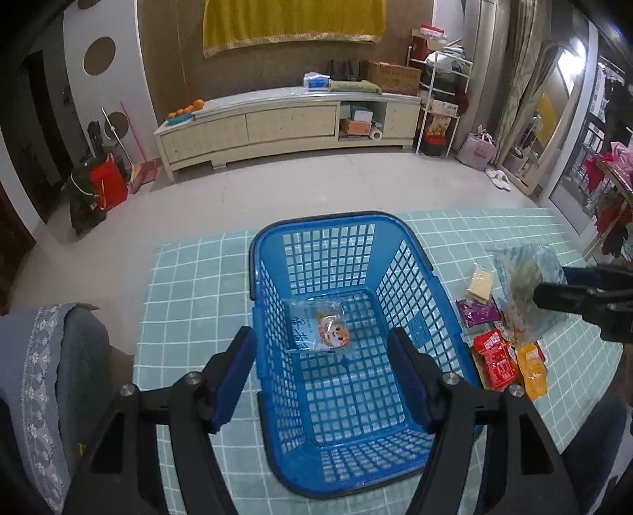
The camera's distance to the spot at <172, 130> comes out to 1.049 meters.
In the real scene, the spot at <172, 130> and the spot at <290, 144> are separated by 0.745 meters, point to point.
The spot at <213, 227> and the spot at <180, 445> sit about 1.147 meters from each other.
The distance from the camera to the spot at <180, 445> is 0.044 meters.
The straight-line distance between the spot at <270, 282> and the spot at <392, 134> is 1.593 meters.
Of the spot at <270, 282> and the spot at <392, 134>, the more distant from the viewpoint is the spot at <392, 134>.
